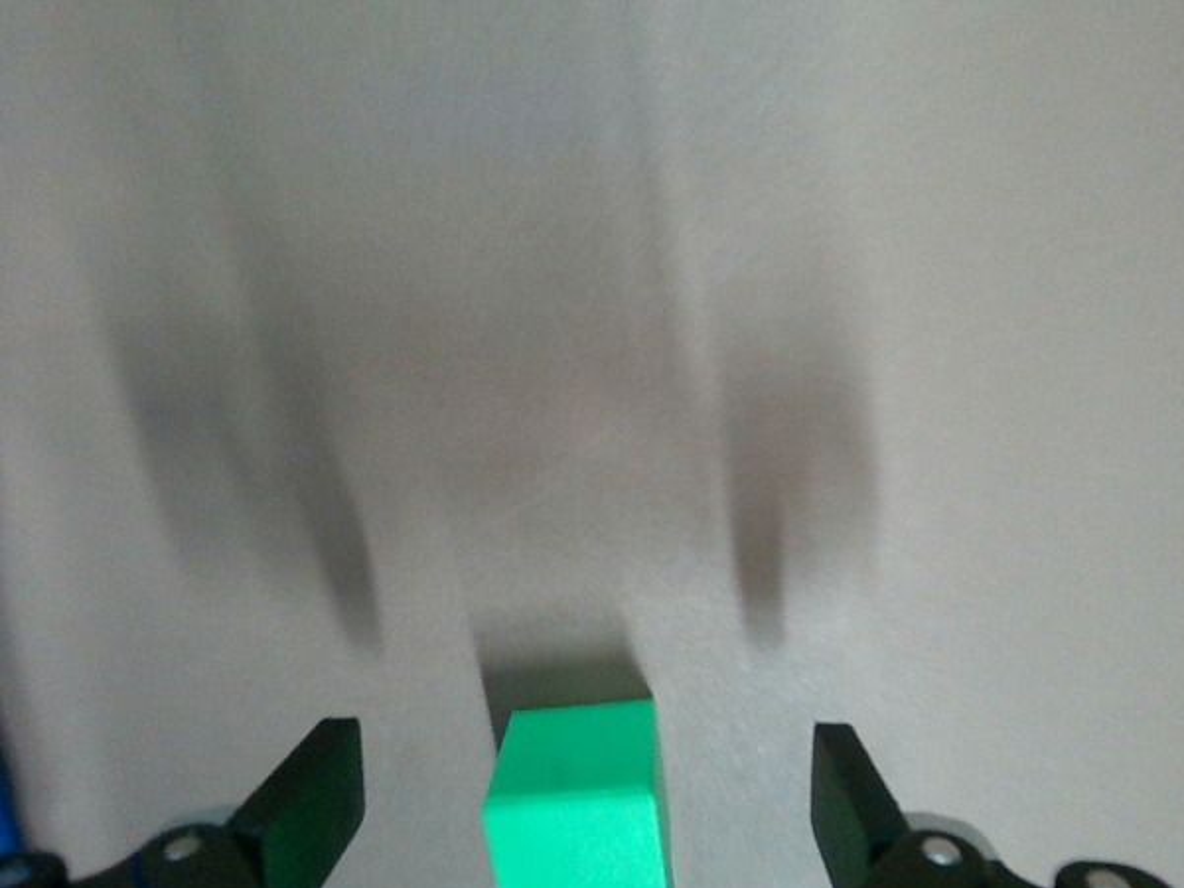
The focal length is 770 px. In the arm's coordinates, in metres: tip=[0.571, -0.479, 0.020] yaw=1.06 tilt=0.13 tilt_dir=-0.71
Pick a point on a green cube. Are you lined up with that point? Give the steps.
Green cube: at (577, 819)
Spot straight below the gripper: (589, 771)
Offset right in the picture: about -0.001 m
Offset up in the picture: about 0.005 m, ignoring height (the point only appears below the landing spot because of the viewpoint)
Picture right, in the arm's axes = (cos(yaw), sin(yaw)) = (cos(1.06), sin(1.06)) = (0.489, 0.872)
Picture up, in the arm's axes = (-sin(yaw), cos(yaw)) = (-0.872, 0.489)
Move = offset right * picture right + offset up * picture up = -0.001 * (0.489, 0.872) + 0.005 * (-0.872, 0.489) = (-0.005, 0.002) m
New position = tip + move = (0.571, -0.479) + (-0.005, 0.002) = (0.566, -0.477) m
Length of the move = sqrt((-0.005)^2 + 0.002^2) = 0.005 m
Lined up (within 0.02 m)? 0.005 < 0.02, so yes
